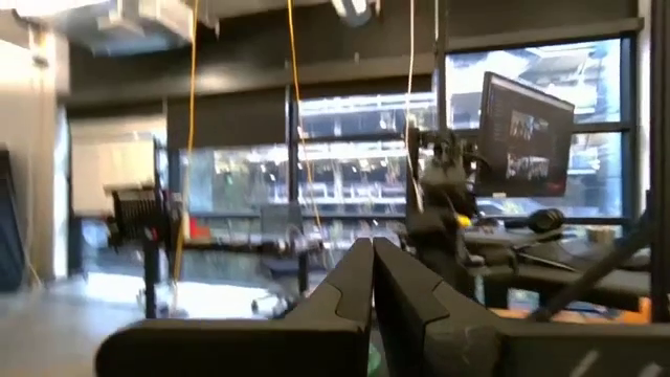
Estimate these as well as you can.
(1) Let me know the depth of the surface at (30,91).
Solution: The surface at (30,91) sits about 3.534 m away.
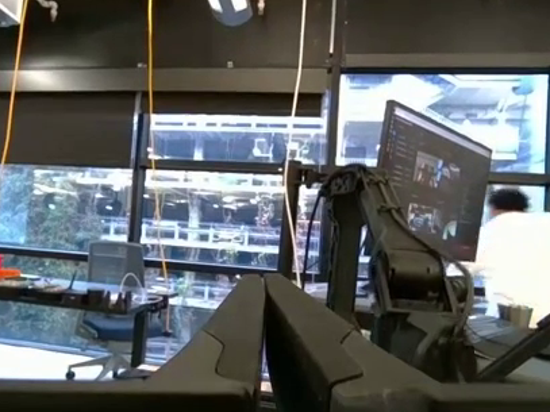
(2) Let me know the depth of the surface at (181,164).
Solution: The surface at (181,164) sits about 3.132 m away.
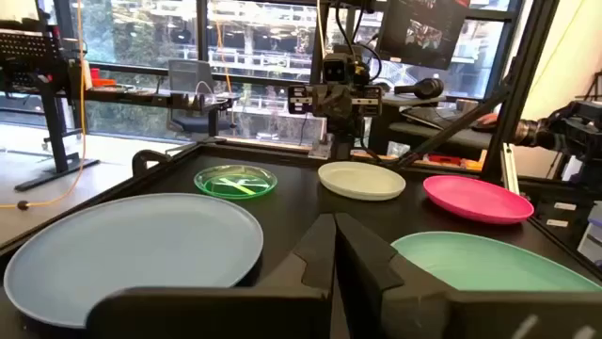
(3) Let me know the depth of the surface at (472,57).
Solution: The surface at (472,57) sits about 2.844 m away.
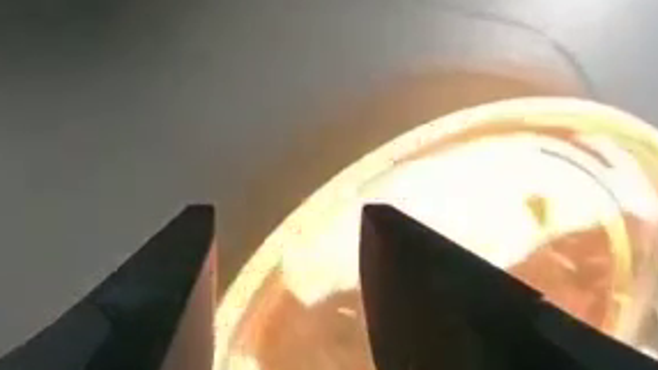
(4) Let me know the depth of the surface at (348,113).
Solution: The surface at (348,113) sits about 0.179 m away.
